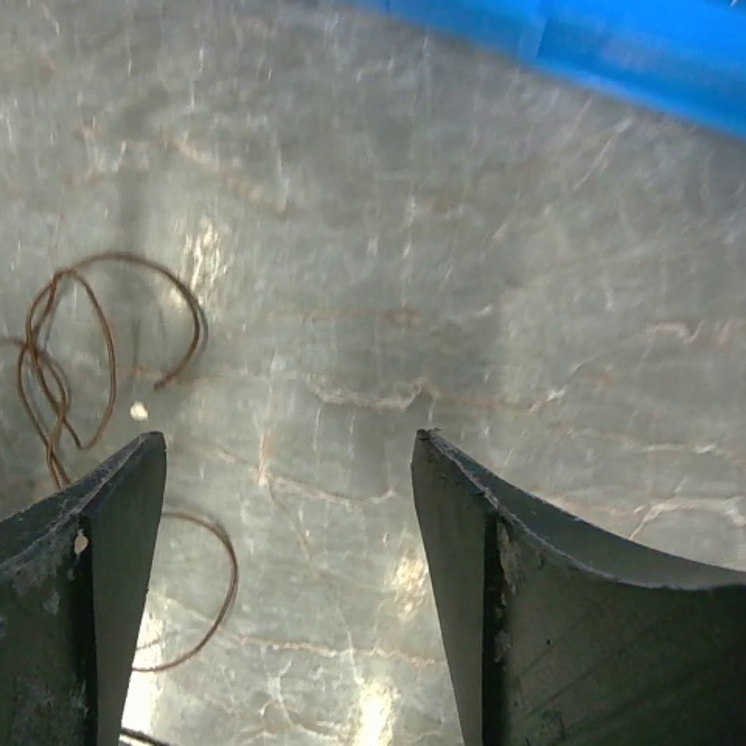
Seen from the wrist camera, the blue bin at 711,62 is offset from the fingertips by 10.0 centimetres to the right.
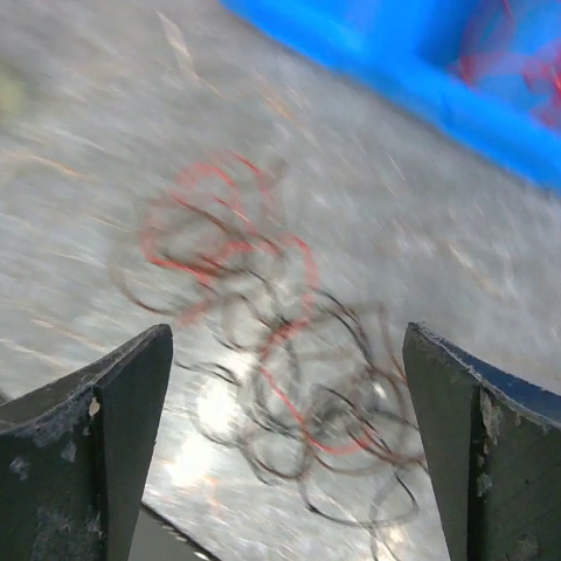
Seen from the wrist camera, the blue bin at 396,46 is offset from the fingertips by 6.3 centimetres to the right.
